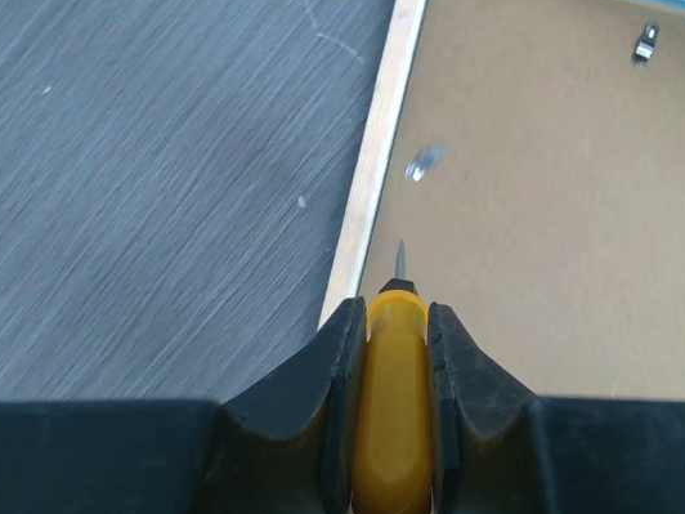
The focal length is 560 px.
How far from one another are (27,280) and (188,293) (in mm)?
86

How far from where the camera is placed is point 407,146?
284 millimetres

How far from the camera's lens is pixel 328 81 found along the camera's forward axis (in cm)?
29.1

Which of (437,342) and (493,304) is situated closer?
(437,342)

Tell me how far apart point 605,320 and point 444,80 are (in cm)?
15.0

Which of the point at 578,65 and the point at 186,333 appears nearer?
the point at 578,65

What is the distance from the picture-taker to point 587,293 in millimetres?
277

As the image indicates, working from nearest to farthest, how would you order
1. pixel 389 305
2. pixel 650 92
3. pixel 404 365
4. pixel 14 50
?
pixel 404 365 < pixel 389 305 < pixel 650 92 < pixel 14 50

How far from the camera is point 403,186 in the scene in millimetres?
285

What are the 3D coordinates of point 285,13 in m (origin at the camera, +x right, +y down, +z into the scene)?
(-0.029, -0.127, 0.292)

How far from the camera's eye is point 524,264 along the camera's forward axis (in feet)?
0.92

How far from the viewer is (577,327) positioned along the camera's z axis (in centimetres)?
27.8

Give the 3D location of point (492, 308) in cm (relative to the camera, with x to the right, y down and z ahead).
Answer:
(7.8, 2.7, 28.2)

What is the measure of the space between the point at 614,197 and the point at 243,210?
0.634 ft

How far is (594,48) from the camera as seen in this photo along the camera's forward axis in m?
0.27

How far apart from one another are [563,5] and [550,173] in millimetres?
87

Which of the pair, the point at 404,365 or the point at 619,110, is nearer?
the point at 404,365

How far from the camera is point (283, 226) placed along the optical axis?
298mm

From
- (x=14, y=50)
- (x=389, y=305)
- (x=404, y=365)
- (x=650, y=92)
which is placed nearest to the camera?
(x=404, y=365)

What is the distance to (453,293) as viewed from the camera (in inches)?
11.18

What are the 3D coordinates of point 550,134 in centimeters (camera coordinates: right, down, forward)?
(10.7, -6.3, 27.5)

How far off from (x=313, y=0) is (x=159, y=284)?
0.556ft
